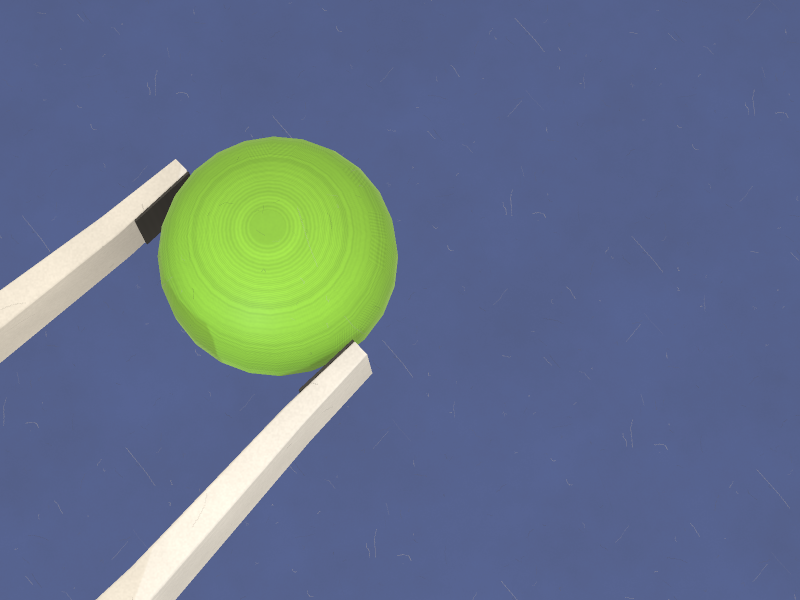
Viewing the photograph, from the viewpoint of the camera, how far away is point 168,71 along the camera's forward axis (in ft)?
5.92

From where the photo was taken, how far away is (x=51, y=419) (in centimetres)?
171.4

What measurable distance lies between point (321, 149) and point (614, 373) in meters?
0.94

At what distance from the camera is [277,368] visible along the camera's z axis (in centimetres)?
80.2

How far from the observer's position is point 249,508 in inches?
31.91

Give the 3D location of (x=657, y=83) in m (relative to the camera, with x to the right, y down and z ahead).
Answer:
(0.153, -0.129, 1.802)

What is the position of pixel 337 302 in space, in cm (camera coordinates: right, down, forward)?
(-1.6, 0.1, 79.0)

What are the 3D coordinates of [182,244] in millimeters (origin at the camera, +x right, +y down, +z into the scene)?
(-57, -15, 794)

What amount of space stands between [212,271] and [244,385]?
93.7cm

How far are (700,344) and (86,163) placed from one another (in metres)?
0.38

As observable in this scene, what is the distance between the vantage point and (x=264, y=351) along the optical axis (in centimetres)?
79.5

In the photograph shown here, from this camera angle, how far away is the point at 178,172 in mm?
815

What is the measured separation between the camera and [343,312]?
0.79 m

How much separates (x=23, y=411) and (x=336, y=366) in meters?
0.94

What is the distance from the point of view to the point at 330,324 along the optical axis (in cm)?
79.2

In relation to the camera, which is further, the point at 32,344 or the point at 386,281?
the point at 32,344

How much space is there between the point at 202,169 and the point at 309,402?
68 mm

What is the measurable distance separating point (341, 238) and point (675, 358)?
0.96 metres

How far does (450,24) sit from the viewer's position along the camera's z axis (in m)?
1.82

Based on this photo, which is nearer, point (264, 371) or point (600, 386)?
point (264, 371)
